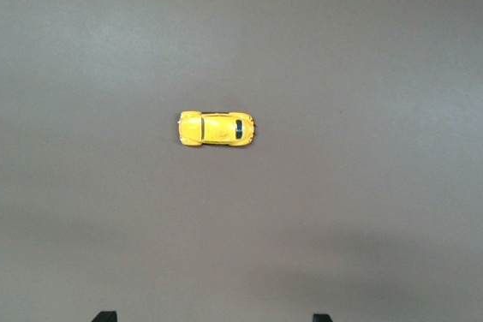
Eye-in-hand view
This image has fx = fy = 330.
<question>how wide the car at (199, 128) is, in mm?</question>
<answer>43 mm</answer>
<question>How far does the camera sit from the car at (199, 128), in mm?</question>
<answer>456 mm</answer>
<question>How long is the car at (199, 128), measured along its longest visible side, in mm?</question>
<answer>106 mm</answer>
